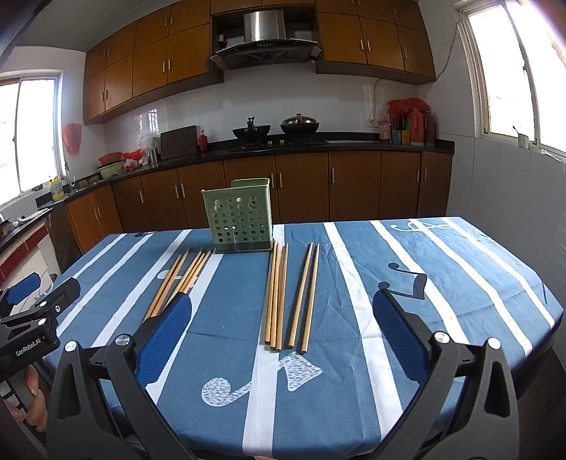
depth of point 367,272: 0.4 meters.
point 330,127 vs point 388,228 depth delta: 1.4 meters.
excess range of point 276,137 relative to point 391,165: 0.3 meters.
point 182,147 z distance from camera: 1.9 meters.
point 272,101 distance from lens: 1.8 meters.
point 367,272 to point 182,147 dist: 2.1 meters.
